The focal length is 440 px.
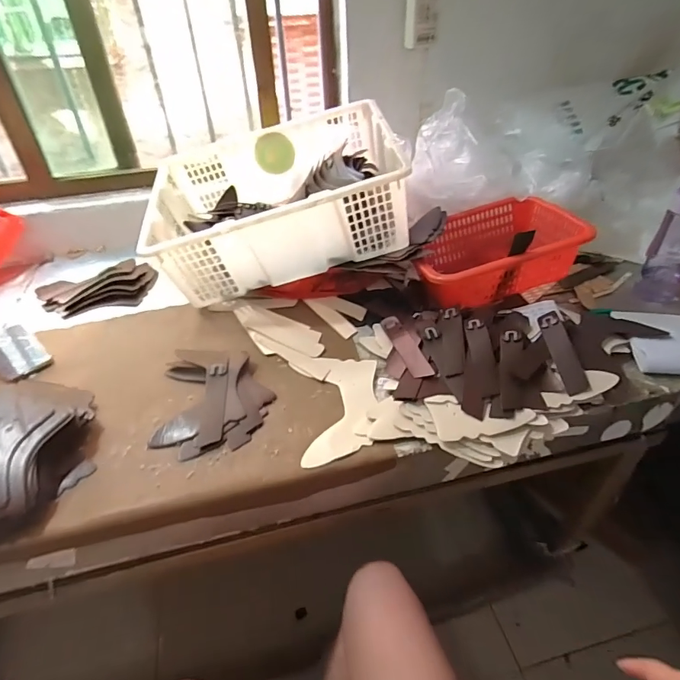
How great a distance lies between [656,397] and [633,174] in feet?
2.138

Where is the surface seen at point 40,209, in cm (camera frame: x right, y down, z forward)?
(-69.5, -30.4, 102.6)

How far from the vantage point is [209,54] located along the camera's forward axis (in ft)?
3.498

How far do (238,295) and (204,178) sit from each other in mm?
337

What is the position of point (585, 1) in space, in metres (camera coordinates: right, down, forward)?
(0.565, -0.777, 1.016)

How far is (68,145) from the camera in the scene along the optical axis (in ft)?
3.541

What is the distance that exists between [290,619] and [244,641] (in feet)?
0.378

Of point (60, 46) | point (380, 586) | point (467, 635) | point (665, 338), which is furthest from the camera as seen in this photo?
point (467, 635)

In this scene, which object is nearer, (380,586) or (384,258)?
(380,586)

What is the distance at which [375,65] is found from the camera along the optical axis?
102.0cm

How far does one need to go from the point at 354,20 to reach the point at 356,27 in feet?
0.044

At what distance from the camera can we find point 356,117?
38.00 inches

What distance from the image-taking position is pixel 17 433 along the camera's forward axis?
1.833ft

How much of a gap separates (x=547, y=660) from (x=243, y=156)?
133.0 cm

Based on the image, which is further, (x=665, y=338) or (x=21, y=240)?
(x=21, y=240)

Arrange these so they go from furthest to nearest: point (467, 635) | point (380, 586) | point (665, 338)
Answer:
point (467, 635) > point (665, 338) > point (380, 586)

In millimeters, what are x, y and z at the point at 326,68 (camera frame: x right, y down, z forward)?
(-33, -667, 1085)

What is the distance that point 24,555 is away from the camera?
0.516 meters

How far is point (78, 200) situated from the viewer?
106.2cm

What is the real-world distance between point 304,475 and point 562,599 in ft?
2.807

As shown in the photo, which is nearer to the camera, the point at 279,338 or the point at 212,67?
the point at 279,338

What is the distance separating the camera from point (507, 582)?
1.086 metres

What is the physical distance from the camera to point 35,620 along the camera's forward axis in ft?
3.383
